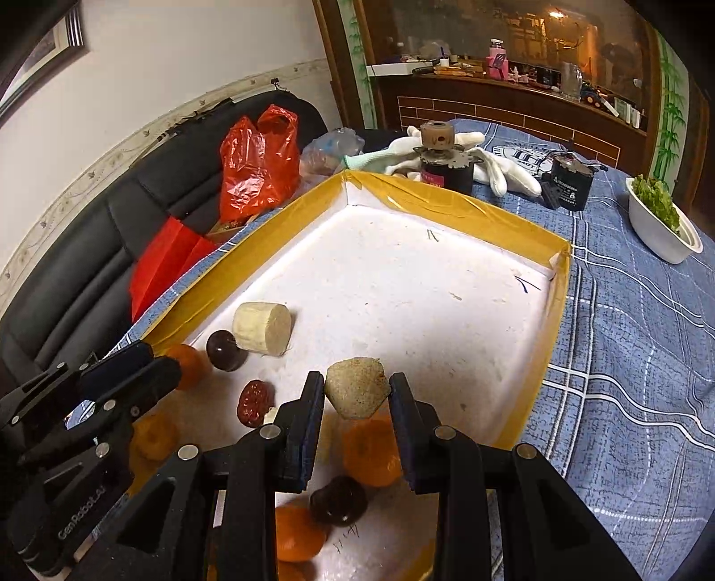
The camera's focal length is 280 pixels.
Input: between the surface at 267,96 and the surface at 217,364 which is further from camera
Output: surface at 267,96
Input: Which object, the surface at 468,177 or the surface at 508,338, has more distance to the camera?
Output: surface at 468,177
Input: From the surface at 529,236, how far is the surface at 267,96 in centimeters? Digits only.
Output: 128.2
